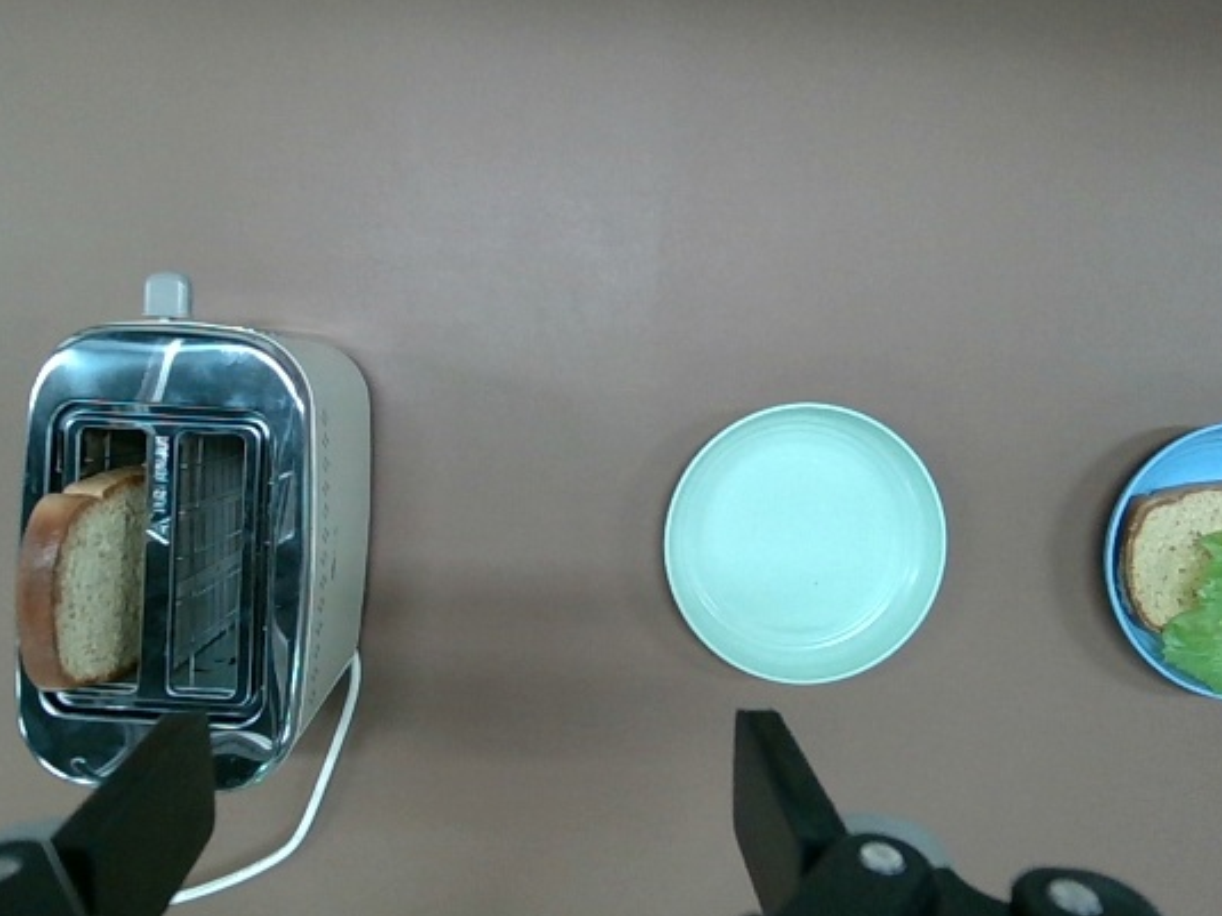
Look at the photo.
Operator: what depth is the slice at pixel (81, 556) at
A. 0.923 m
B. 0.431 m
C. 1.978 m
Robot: B
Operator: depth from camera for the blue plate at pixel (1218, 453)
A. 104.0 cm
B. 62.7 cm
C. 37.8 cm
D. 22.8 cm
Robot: B
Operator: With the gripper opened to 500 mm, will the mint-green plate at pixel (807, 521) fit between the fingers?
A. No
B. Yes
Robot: B
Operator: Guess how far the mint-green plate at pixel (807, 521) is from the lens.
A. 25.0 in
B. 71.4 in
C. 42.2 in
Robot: A
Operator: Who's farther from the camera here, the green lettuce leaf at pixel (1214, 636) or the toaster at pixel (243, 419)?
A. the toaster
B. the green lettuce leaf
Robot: B
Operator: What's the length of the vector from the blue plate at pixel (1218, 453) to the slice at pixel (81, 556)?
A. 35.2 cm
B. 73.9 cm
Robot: B
